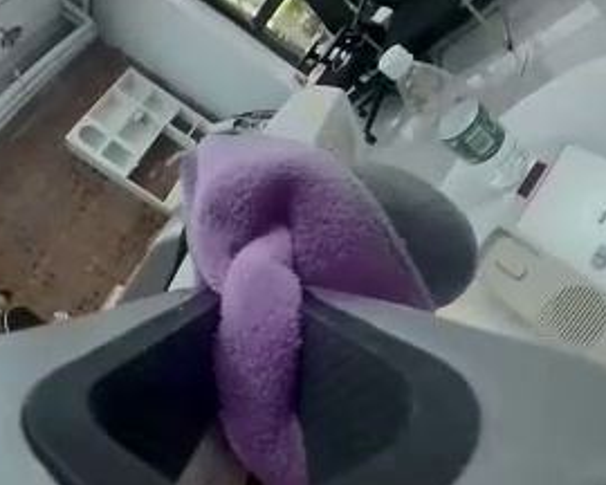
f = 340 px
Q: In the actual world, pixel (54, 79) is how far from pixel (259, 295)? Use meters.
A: Roughly 3.85 metres.
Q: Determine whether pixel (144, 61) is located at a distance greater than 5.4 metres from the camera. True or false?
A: False.
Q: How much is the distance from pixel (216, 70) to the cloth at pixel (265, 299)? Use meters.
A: Roughly 3.29 metres.
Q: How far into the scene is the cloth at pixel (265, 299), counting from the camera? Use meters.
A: Roughly 0.09 metres.
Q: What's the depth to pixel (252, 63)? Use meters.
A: Roughly 2.65 metres.
